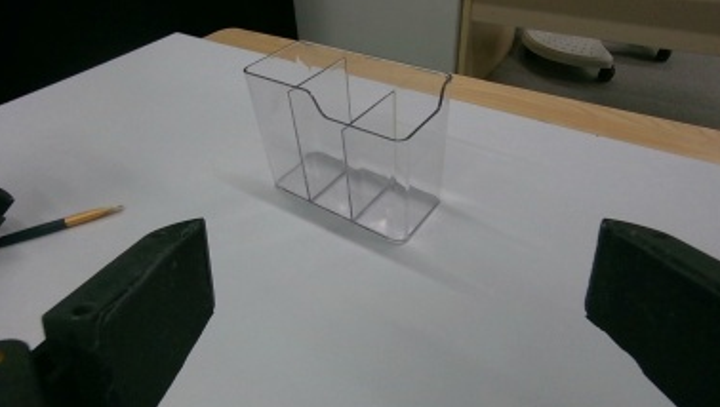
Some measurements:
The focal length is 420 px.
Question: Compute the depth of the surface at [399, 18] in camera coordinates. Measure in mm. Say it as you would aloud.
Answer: One thousand five hundred ten millimetres

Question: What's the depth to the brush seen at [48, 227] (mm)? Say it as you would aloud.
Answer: Three hundred nineteen millimetres

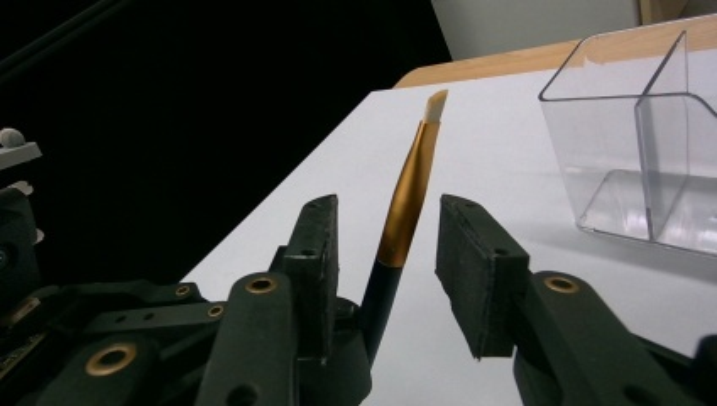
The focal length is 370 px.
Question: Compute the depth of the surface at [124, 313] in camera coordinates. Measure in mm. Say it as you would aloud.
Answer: One hundred twenty-two millimetres

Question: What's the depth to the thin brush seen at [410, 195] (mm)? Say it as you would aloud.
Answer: Eighty-six millimetres

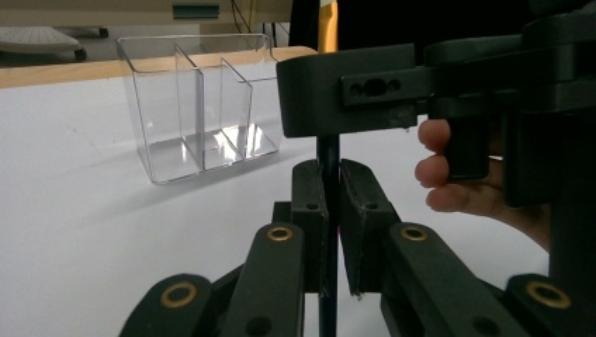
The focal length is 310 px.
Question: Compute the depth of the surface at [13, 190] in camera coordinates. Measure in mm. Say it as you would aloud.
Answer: Two hundred twenty-eight millimetres

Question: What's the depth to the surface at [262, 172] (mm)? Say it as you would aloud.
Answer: Two hundred ninety-three millimetres

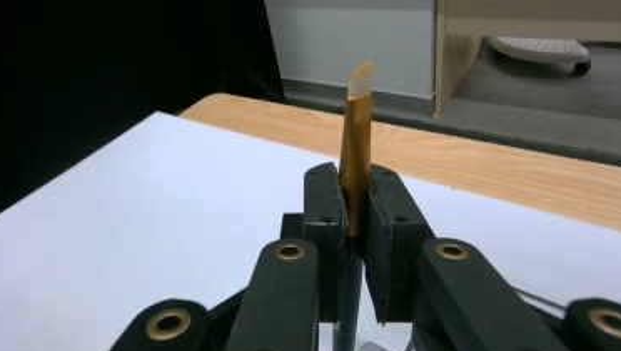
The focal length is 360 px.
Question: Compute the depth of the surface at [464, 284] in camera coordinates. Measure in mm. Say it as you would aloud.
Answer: Sixty millimetres

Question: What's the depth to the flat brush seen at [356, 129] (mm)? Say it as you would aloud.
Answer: Ninety-two millimetres

